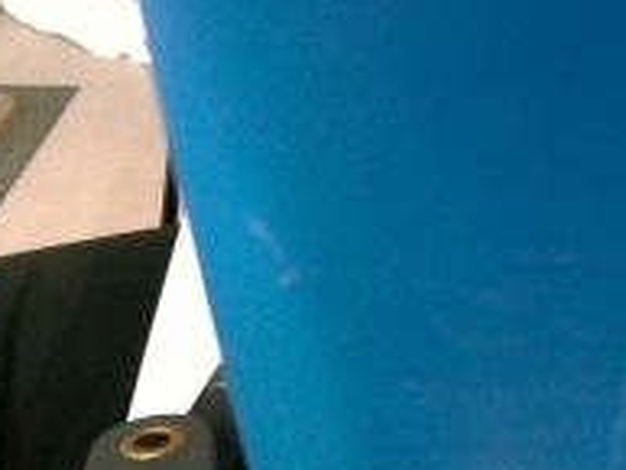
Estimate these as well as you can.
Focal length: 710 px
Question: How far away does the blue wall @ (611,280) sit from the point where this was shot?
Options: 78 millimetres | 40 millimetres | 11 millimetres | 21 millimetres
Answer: 40 millimetres

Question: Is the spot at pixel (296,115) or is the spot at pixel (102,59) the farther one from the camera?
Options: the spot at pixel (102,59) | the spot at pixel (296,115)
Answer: the spot at pixel (102,59)

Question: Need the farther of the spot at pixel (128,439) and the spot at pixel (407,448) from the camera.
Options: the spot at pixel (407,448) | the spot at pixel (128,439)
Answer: the spot at pixel (128,439)

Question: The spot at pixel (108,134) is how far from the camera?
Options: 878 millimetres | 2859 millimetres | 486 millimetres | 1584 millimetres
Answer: 1584 millimetres

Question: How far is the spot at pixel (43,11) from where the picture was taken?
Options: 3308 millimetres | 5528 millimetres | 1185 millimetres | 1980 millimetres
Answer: 1980 millimetres

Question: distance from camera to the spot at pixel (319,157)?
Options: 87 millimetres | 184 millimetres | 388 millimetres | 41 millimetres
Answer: 41 millimetres

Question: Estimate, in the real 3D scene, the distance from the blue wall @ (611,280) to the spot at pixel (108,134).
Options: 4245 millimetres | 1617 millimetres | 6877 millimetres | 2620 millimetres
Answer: 1617 millimetres

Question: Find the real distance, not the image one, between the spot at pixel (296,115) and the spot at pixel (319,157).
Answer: 3 millimetres.

